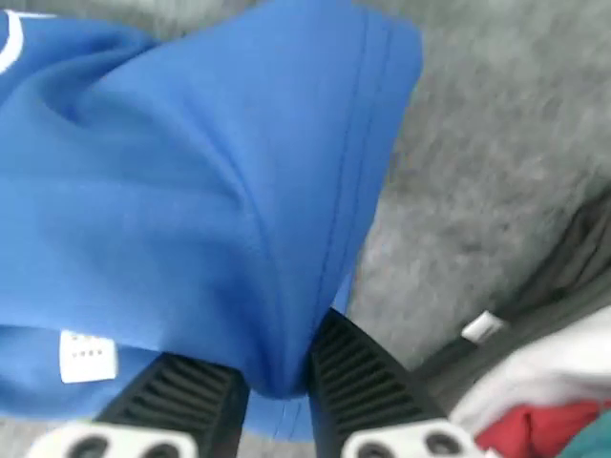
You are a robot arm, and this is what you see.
* **viewer distance to the point at (478, 92):** 5.7 in
* **which nearer the point at (404, 278) vs the point at (468, 40):** the point at (468, 40)
* **closer to viewer the point at (419, 234) vs the point at (197, 27):** the point at (197, 27)
